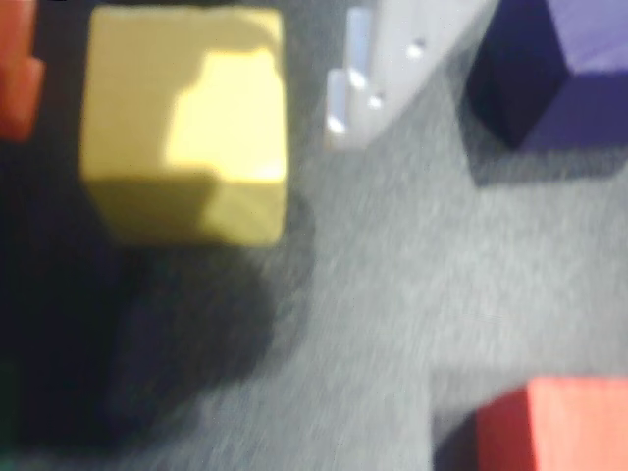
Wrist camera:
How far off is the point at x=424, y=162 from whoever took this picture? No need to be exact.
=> Roughly 10 centimeters from the viewpoint.
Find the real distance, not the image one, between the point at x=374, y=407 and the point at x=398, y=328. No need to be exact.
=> Estimated: 1 centimeter.
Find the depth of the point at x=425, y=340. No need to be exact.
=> The depth is 9 centimeters.
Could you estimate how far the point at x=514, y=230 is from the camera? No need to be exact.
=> 10 centimeters.
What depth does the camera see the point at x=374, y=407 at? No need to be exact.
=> Roughly 9 centimeters.
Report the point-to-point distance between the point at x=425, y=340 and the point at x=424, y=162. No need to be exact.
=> About 3 centimeters, straight-line.
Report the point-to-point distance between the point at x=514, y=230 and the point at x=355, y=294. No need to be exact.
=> Best guess: 3 centimeters.
